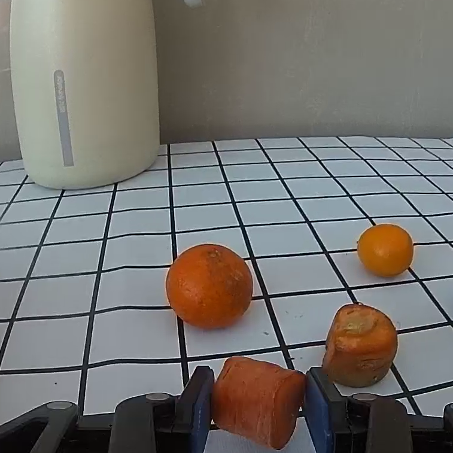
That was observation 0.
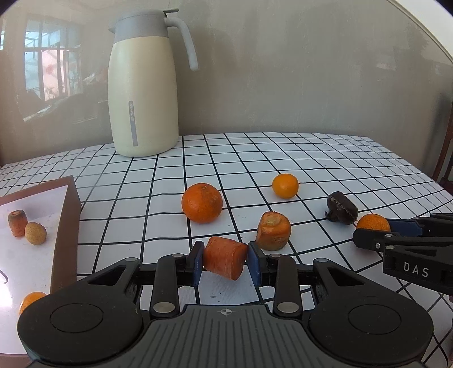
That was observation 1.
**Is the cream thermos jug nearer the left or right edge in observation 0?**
left

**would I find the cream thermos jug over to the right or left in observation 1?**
left

